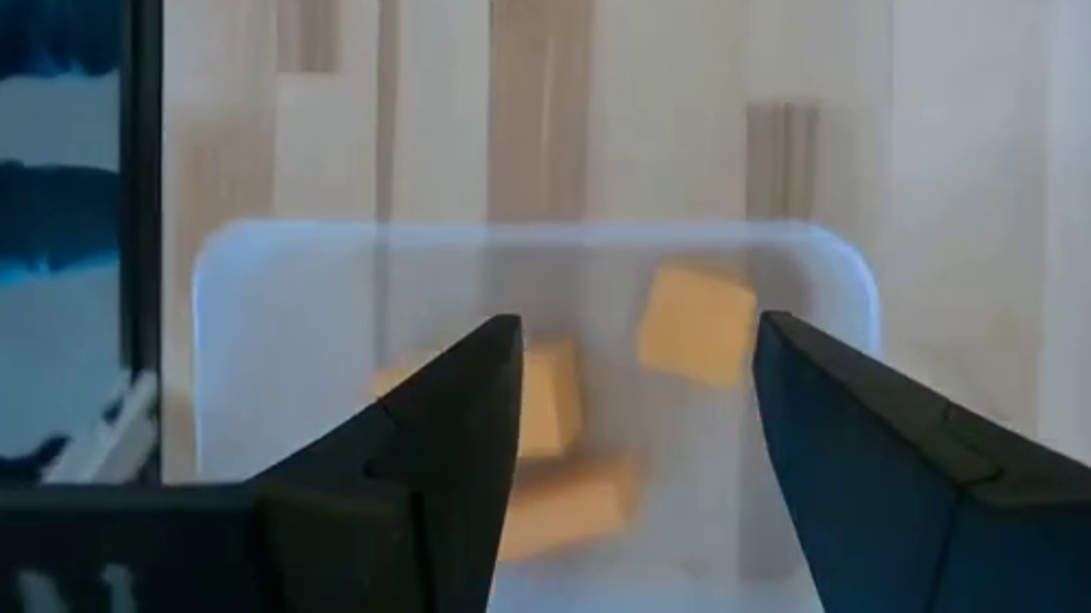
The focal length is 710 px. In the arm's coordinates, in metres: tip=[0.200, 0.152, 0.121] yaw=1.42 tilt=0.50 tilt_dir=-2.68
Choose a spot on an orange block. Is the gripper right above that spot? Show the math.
Orange block: at (553, 413)
Going straight down, the gripper lands at: (711, 303)
Gap right in the image: about -0.048 m
Gap up in the image: about -0.034 m
Image right, in the arm's axes = (cos(yaw), sin(yaw)) = (cos(1.42), sin(1.42)) = (0.150, 0.989)
Image up, in the arm's axes = (-sin(yaw), cos(yaw)) = (-0.989, 0.150)
Move = gap right * image right + gap up * image up = -0.048 * (0.150, 0.989) + (-0.034) * (-0.989, 0.150) = (0.026, -0.053) m
New position = tip + move = (0.200, 0.152) + (0.026, -0.053) = (0.226, 0.099) m
Length of the move = sqrt(0.026^2 + (-0.053)^2) = 0.059 m
Lined up (within 0.02 m)? 0.059 >= 0.02, so no
